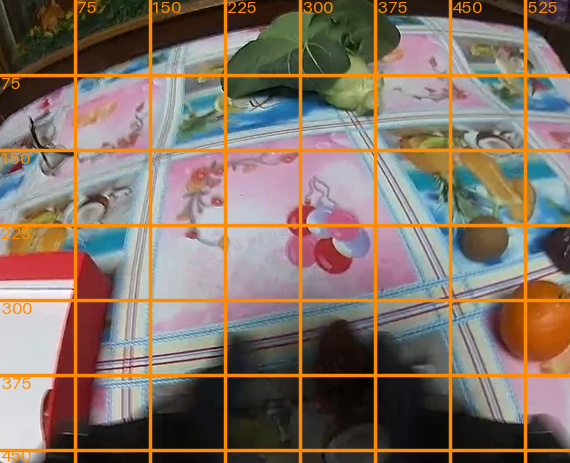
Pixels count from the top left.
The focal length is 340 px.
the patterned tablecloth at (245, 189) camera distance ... 0.183 meters
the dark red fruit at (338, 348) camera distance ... 0.104 meters
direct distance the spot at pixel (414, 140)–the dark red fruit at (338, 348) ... 0.152 meters
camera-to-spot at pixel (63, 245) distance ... 0.174 meters
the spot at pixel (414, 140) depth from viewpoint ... 0.201 meters
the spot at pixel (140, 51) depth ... 0.860 meters
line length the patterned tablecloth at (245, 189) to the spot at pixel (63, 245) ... 0.118 meters
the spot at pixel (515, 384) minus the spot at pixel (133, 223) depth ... -0.080 meters
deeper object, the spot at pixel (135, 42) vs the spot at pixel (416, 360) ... the spot at pixel (135, 42)
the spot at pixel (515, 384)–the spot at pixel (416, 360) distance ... 0.043 meters
